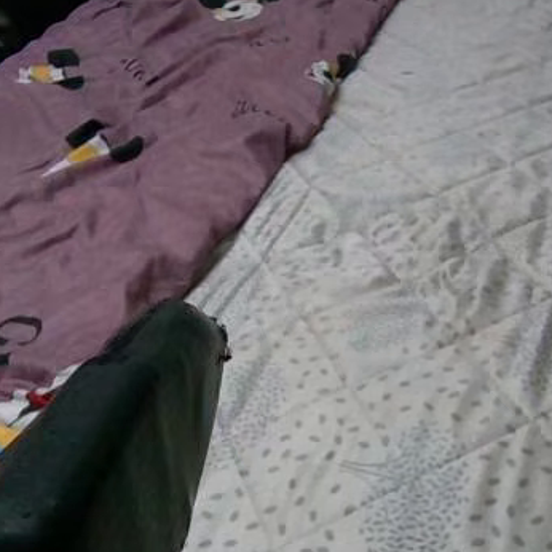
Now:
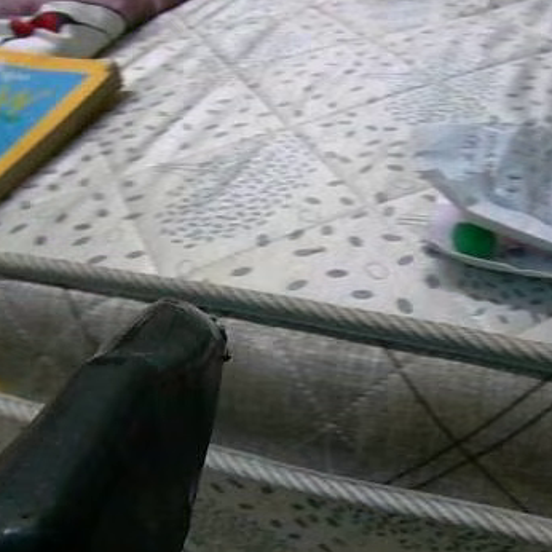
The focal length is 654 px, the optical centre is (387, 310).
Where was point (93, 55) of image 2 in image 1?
hidden
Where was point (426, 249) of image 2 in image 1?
out of view
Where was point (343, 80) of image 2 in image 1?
[324, 470]
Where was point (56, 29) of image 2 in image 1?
hidden
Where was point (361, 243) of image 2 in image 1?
out of view
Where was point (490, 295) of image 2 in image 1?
out of view
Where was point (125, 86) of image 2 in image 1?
hidden
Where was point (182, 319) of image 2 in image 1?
on the gripper
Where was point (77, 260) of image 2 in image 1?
out of view
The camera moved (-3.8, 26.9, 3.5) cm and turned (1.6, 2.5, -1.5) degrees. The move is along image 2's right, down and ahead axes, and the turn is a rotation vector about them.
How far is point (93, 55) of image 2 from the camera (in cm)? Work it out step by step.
Match in image 1: hidden, so can't triangulate
Depth by eye ≈ 47.5 cm
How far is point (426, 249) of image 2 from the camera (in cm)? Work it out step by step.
Match in image 1: out of view, so can't triangulate
Depth by eye ≈ 28.0 cm
